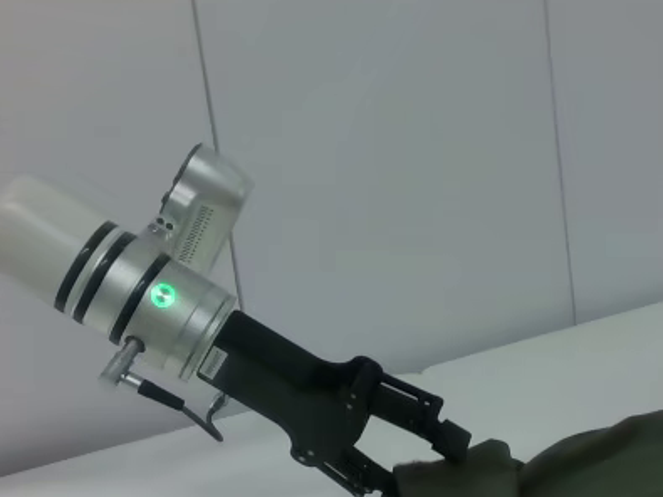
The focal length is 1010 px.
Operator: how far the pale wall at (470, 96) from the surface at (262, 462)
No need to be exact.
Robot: Roughly 470mm
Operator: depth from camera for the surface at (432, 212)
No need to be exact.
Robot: Roughly 1033mm
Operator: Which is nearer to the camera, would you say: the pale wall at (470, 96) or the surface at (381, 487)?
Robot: The surface at (381, 487)
